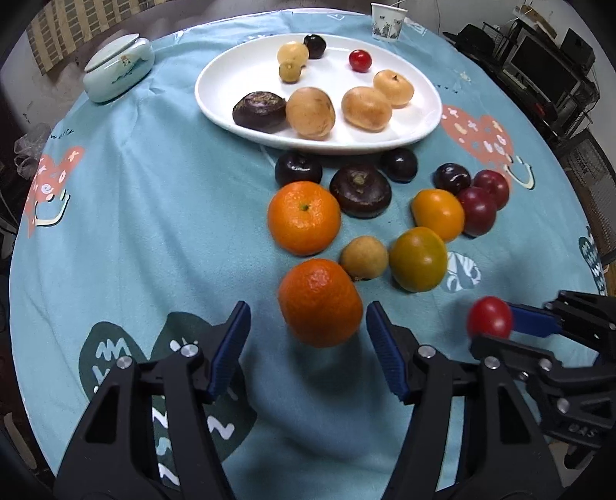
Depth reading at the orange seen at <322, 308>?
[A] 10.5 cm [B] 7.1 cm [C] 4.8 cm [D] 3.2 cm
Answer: A
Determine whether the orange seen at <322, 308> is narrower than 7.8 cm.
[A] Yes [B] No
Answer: A
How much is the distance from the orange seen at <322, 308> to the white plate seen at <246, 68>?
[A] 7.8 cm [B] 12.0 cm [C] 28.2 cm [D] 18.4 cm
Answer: C
